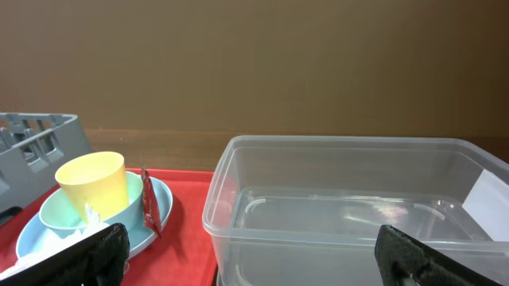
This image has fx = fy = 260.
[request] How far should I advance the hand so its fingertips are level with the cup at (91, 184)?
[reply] Around 16.7 cm forward.
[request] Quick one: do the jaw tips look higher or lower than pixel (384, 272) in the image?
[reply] In the image, the jaw tips appear higher than pixel (384, 272).
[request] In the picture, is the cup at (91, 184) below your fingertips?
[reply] No.
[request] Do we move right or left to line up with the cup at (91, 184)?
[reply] Looks like left.
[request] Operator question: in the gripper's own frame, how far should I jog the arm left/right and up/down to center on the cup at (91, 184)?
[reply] Shift 18.0 cm left and 9.1 cm down.
